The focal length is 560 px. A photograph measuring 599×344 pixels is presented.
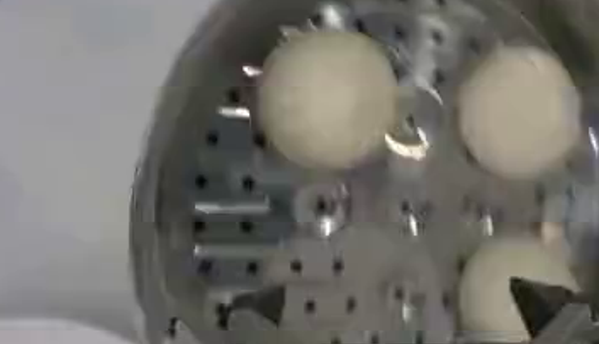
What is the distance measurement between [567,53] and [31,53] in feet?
1.22

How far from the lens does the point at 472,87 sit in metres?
0.32

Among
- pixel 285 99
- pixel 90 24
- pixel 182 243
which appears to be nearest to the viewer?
pixel 285 99

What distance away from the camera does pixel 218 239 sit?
0.30 m

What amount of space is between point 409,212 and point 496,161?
2.33 inches

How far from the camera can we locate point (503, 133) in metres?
0.30

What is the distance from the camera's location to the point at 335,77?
26.6cm

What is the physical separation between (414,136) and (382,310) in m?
0.10

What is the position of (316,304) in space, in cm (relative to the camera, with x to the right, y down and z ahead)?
(1.1, 7.5, 31.9)

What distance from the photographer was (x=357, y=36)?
28.3 centimetres

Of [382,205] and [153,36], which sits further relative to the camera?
[153,36]

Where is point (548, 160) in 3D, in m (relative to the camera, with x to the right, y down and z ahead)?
(0.145, -0.007, 0.305)

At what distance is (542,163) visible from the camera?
30.6cm

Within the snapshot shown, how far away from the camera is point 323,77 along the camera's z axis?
0.27m

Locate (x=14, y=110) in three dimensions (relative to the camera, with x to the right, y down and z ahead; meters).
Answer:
(-0.201, -0.044, 0.423)

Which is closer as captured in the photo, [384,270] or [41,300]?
[384,270]

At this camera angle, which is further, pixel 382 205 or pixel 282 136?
pixel 382 205

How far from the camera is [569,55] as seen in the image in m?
0.32

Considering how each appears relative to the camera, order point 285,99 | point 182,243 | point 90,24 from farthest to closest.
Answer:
point 90,24 > point 182,243 > point 285,99

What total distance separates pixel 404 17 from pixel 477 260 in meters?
0.15

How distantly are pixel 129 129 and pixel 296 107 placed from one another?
0.21 m

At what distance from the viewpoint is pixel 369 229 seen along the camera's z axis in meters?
0.32

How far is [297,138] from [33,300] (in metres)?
0.27
